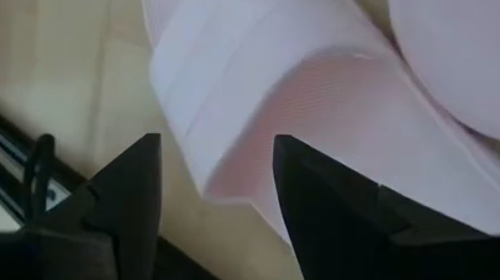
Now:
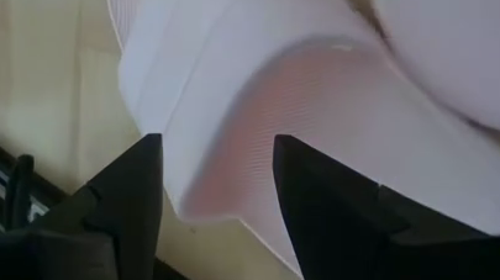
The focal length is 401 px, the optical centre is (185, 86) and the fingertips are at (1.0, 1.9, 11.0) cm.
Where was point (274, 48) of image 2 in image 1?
[299, 56]
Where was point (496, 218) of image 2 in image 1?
[489, 218]
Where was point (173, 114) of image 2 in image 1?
[201, 108]
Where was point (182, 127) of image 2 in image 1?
[209, 120]
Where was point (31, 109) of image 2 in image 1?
[51, 91]
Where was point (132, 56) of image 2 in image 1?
[164, 53]
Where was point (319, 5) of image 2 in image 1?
[340, 19]
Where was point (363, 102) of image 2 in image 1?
[373, 106]
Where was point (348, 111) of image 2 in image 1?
[359, 113]
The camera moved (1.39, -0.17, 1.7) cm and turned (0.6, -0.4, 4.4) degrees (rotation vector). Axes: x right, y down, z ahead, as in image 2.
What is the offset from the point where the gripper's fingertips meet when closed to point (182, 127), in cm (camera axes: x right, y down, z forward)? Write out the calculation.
Match in image 1: (209, 120)
Lens distortion: small
With the camera's turn undone = (209, 120) rotated by (-0.6, 0.4, -4.4) degrees = (215, 122)
Parallax in x = 215 - 182 = 33 px
Pixels from centre = 215 - 185 = 30 px
Depth = (focal length * move right - pixels from centre * move ahead) / parallax = (401 * 1.39 - 30 * 1.7) / 33 = (557.39 - 51) / 33 = 506.39 / 33 = 15.3 cm
Right of the camera = (x - centre x) * depth / focal length = (182 - 185) * 15.3 / 401 = -0.1 cm
Down from the camera = (y - centre y) * depth / focal length = (127 - 86) * 15.3 / 401 = 1.6 cm
From the fingertips = (right, down, depth) - fingertips = (-0.1, 1.6, 15.3) - (1.0, 1.9, 11.0) = (-1.1, -0.3, 4.3) cm
Between the fingers? no
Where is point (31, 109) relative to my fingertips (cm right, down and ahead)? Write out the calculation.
Match in image 1: (51, 91)
Lens distortion: small
With the camera's turn undone = (51, 91) rotated by (-0.6, 0.4, -4.4) degrees = (55, 105)
Parallax in x = 55 - 31 = 24 px
Pixels from centre = 55 - 185 = -130 px
Depth = (focal length * move right - pixels from centre * move ahead) / parallax = (401 * 1.39 - (-130) * 1.7) / 24 = (557.39 - (-221)) / 24 = 778.39 / 24 = 32.4 cm
Right of the camera ~ -12.6 cm
Down from the camera ~ 1.8 cm
From the fingertips = (right, down, depth) - fingertips = (-12.6, 1.8, 32.4) - (1.0, 1.9, 11.0) = (-13.6, -0.1, 21.4) cm
Between the fingers? no
